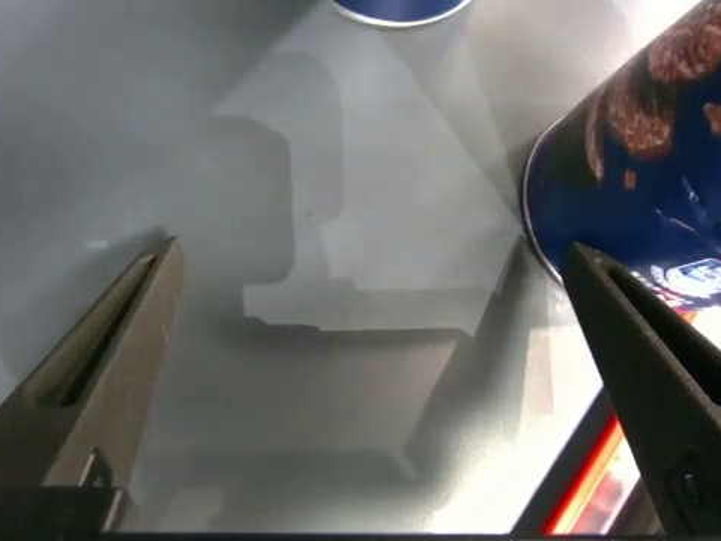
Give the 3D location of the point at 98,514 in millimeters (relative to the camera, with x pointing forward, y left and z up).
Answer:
(58, 32, -30)

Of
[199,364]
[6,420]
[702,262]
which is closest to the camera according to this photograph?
[6,420]

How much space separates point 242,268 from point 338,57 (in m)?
0.07

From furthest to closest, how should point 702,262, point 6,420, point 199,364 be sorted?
1. point 199,364
2. point 702,262
3. point 6,420

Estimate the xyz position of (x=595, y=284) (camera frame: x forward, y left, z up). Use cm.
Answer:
(11.2, -5.2, -0.3)

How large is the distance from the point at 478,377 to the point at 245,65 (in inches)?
4.20

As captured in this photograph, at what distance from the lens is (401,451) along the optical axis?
4.69 inches

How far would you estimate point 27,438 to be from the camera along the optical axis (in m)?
0.07

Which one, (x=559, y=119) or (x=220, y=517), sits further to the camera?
(x=559, y=119)

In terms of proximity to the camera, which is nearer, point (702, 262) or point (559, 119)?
point (702, 262)

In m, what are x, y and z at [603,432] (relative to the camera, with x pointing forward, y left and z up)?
(0.134, -0.064, -0.043)

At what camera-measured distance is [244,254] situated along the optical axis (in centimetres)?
12.6

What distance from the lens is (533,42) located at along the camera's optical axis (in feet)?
0.49

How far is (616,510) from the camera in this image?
129 mm

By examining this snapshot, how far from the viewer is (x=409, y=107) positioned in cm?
14.1

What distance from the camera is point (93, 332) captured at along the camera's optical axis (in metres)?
0.09

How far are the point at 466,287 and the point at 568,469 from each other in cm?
5.4

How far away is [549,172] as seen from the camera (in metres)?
0.13

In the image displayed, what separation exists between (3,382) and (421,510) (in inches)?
4.12

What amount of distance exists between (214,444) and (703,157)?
11.4cm

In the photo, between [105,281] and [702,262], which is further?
[105,281]

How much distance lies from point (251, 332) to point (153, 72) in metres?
0.08

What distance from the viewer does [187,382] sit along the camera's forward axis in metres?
0.12
